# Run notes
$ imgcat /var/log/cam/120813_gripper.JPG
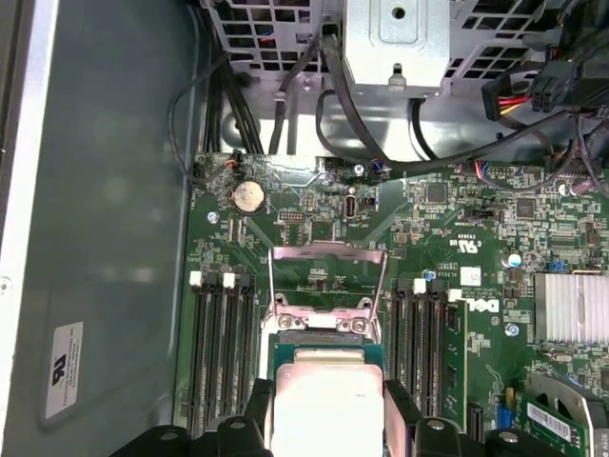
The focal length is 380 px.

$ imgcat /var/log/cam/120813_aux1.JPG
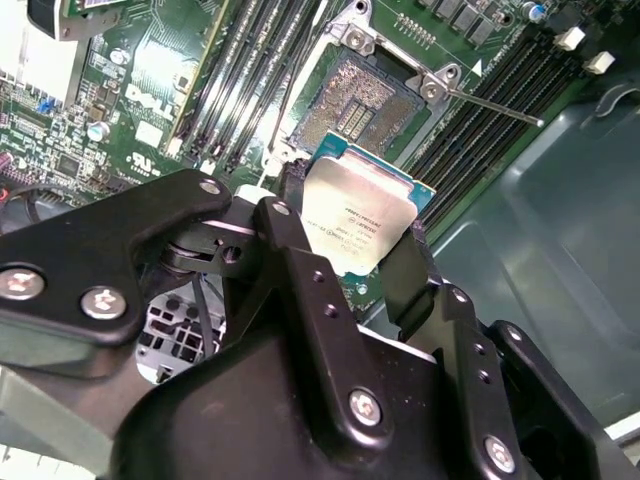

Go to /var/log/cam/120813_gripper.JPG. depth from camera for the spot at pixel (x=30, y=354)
Roughly 11.6 cm from the viewpoint.
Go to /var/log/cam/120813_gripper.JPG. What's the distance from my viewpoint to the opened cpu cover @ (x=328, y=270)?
Depth: 24.4 cm.
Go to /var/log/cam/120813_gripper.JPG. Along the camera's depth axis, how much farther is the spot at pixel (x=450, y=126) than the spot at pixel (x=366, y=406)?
12.4 cm farther.
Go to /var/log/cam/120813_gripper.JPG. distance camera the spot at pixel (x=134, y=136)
Roughly 17.7 cm from the viewpoint.
